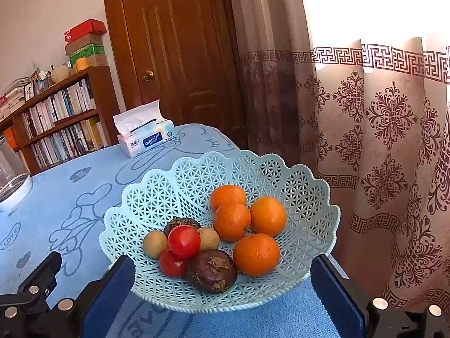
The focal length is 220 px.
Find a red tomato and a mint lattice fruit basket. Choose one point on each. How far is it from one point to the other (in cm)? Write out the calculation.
Red tomato: at (183, 241), depth ≈ 17.3 cm
Mint lattice fruit basket: at (181, 190), depth ≈ 27.8 cm
Difference in the image plane ≈ 4.7 cm
Depth difference = 27.8 - 17.3 = 10.5 cm
Total distance = √(difference in the image plane² + depth difference²) = √(4.7² + 10.5²) = 11.5 cm
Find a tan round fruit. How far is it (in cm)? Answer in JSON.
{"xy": [155, 240], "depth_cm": 19.9}
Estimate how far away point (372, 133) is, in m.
0.37
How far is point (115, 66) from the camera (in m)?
1.17
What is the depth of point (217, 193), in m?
0.25
